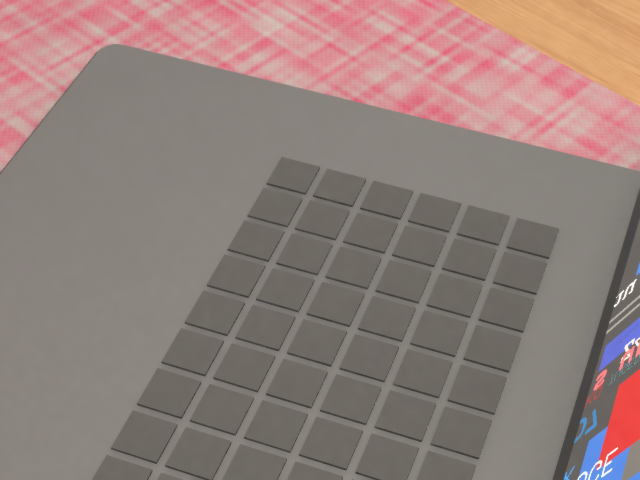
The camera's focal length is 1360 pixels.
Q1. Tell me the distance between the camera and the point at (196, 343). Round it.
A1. ~46 centimeters.

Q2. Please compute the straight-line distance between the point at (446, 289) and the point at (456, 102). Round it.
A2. ~12 centimeters.

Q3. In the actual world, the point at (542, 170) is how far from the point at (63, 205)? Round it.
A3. ~18 centimeters.

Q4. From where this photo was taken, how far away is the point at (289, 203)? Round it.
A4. ~51 centimeters.

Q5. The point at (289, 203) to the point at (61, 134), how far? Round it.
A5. ~10 centimeters.

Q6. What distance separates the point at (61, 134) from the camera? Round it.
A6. ~54 centimeters.

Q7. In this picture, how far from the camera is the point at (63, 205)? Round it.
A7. ~51 centimeters.

